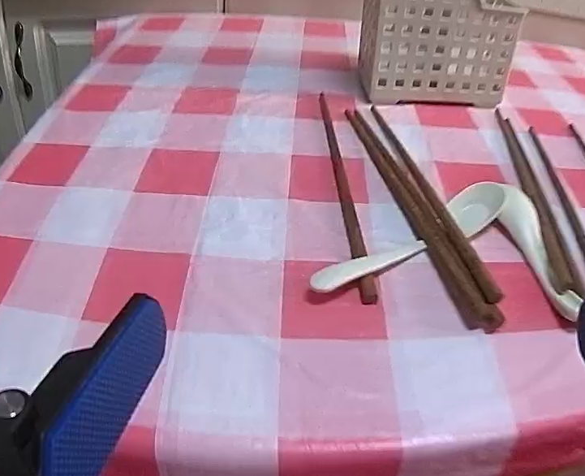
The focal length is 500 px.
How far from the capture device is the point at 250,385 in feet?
0.79

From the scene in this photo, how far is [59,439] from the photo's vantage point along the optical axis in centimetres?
7.7

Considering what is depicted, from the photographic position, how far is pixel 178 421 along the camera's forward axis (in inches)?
8.80

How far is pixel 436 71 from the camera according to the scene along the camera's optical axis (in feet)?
1.45

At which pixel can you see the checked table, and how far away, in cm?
(180,209), 33.8 cm

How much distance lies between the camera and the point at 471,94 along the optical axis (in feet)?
1.51

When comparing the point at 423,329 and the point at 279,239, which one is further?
the point at 279,239

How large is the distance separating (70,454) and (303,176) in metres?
0.31

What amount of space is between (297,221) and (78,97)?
28.2cm

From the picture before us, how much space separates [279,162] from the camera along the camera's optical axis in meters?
0.38

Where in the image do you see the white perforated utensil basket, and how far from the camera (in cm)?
(437, 33), 41.5 cm

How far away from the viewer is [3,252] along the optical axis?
0.973 feet

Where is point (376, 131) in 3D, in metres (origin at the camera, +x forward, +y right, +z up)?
(0.422, 0.073, 0.091)

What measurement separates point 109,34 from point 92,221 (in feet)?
1.43

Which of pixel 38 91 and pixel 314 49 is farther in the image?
pixel 38 91

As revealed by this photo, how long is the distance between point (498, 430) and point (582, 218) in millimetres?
202

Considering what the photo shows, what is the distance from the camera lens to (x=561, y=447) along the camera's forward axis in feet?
0.73

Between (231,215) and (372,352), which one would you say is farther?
(231,215)

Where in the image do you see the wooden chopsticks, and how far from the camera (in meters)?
(422,211), 0.328 meters

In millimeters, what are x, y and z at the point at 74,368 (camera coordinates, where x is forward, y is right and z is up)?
(93, -44, -27)
